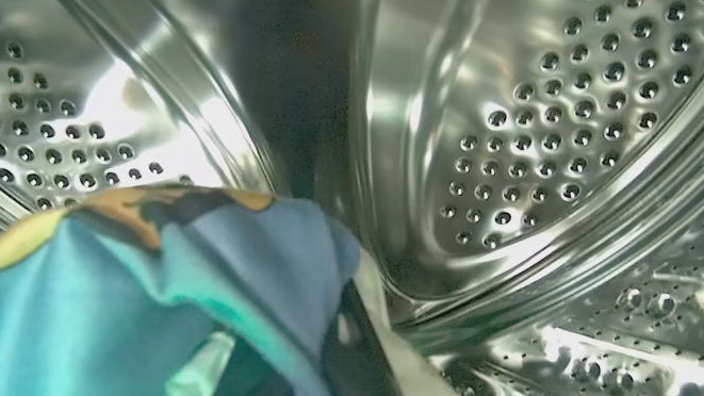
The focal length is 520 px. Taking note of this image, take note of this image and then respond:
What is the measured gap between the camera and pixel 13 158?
30.9cm

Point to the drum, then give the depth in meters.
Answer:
(600, 30), 0.262 meters

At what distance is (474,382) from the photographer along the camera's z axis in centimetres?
32.5

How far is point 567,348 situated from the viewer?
302mm

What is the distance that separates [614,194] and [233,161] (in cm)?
21.7

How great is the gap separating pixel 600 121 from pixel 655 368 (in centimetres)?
12.7

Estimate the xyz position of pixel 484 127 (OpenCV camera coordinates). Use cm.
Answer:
(7.2, -3.9, 29.3)

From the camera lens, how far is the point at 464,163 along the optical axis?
12.16 inches

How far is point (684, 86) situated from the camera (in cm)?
27.4

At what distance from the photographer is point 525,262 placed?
0.33 m

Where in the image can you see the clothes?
(67, 370)

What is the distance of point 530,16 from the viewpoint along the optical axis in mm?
263

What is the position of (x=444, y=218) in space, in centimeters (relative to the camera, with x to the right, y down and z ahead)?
(5.6, 1.3, 32.3)

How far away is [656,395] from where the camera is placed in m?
0.25

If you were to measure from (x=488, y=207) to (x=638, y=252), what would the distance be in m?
0.08

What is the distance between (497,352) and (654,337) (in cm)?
9.3
